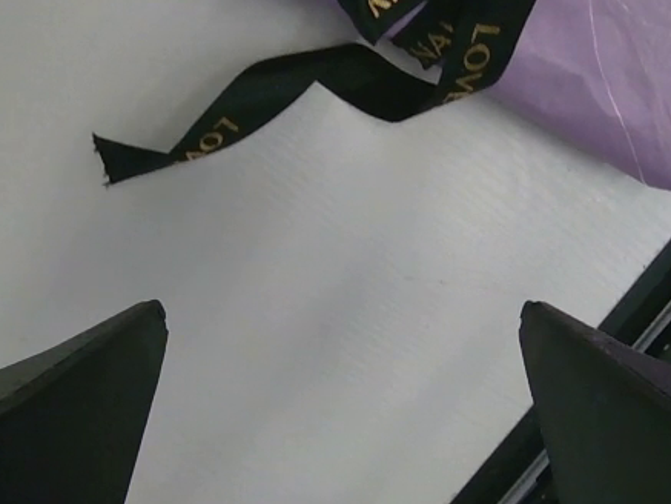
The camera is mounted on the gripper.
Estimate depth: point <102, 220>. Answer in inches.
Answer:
10.6in
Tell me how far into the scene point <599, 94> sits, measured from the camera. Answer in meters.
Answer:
0.226m
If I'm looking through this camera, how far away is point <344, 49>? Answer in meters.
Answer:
0.252m
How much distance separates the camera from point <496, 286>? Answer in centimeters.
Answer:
29.2cm
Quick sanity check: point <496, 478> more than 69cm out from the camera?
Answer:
No
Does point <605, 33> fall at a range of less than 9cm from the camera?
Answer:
No
